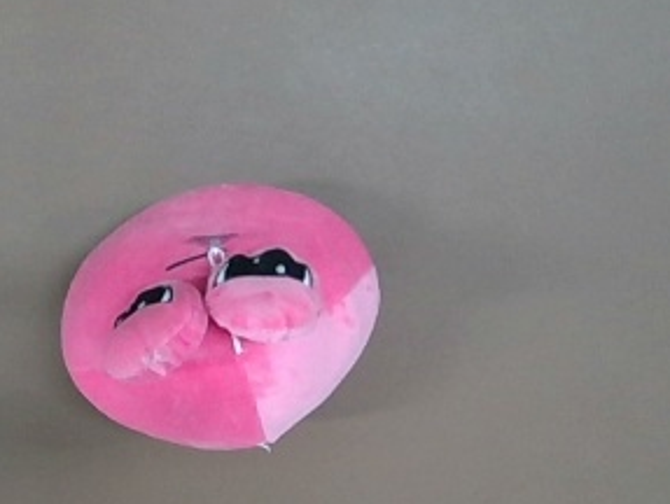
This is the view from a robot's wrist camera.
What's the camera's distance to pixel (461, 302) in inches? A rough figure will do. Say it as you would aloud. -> twenty-four inches
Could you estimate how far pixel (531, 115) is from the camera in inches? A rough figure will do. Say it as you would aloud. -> twenty-four inches
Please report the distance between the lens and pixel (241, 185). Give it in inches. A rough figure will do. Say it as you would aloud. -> twenty-two inches
